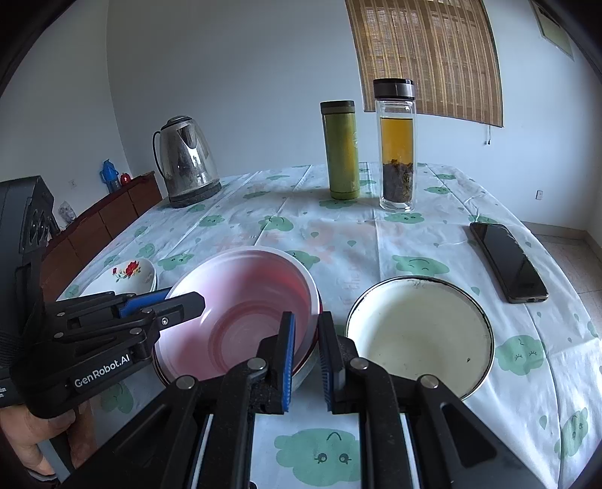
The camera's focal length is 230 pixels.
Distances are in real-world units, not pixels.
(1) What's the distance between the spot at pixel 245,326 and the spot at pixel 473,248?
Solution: In the real scene, the spot at pixel 245,326 and the spot at pixel 473,248 are separated by 30.1 cm, point to point.
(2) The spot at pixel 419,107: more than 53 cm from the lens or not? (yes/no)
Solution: yes
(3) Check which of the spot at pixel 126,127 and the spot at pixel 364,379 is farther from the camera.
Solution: Given the spot at pixel 126,127 and the spot at pixel 364,379, the farther one from the lens is the spot at pixel 126,127.
